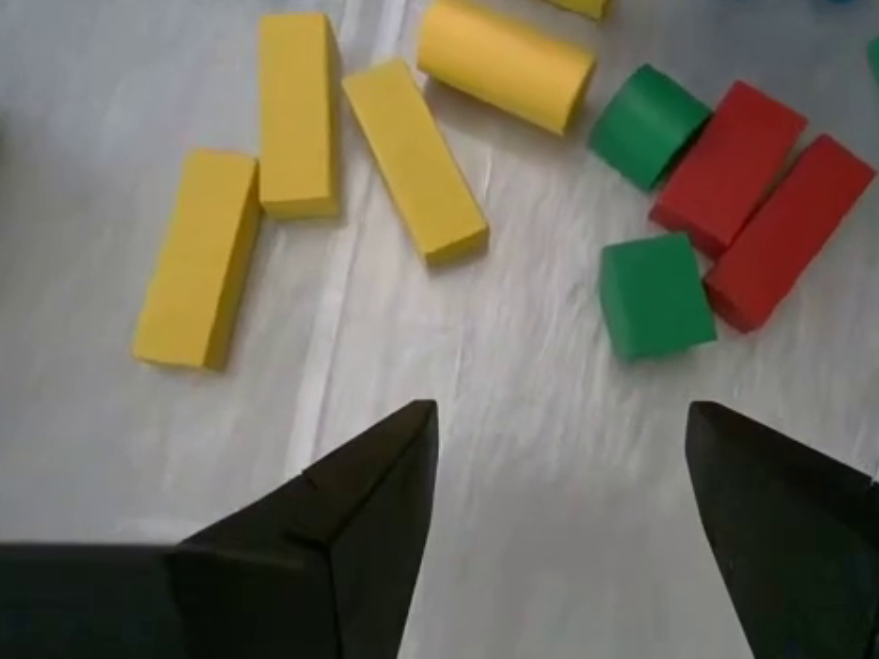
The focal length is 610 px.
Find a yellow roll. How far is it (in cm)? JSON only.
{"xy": [507, 64], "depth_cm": 21.1}
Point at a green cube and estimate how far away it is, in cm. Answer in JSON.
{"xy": [654, 294], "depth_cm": 19.9}
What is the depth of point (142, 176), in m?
0.23
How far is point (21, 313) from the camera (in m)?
0.21
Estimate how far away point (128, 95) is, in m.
0.23
